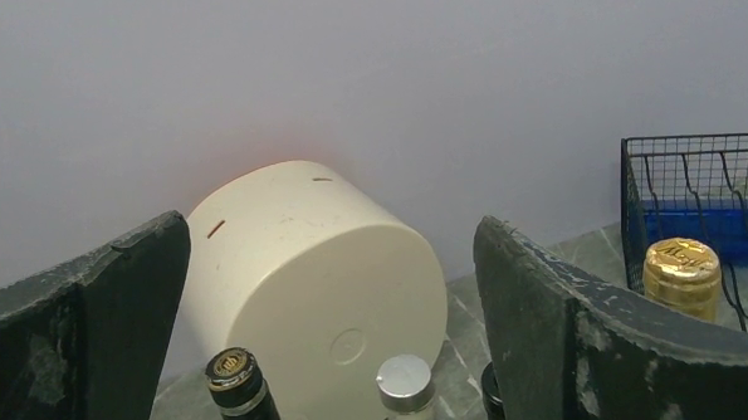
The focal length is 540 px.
Would pushing the gold-capped bottle seen at column 680, row 268 to the left, as seen from the camera, move it toward the small black-capped bottle seen at column 236, row 381?
Answer: yes
After a vertical flip of this frame, where would the gold-capped bottle seen at column 680, row 268 appear: left or right?
Answer: right
Would moving the silver cap seen at column 402, row 379 a bit to the right, as the camera sees it, bring it sideways closer to the small black-capped bottle seen at column 236, row 381?
Answer: no
